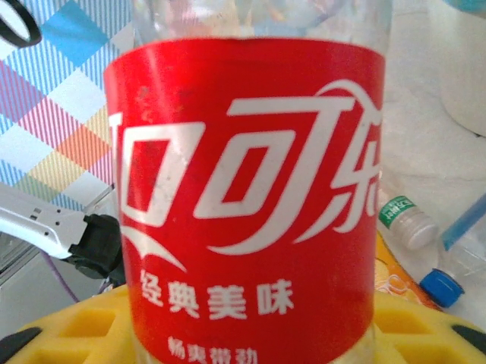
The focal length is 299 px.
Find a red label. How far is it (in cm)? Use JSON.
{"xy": [251, 190], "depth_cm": 4.7}
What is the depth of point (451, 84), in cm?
35.5
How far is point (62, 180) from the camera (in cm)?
71.4
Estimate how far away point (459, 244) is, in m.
0.280
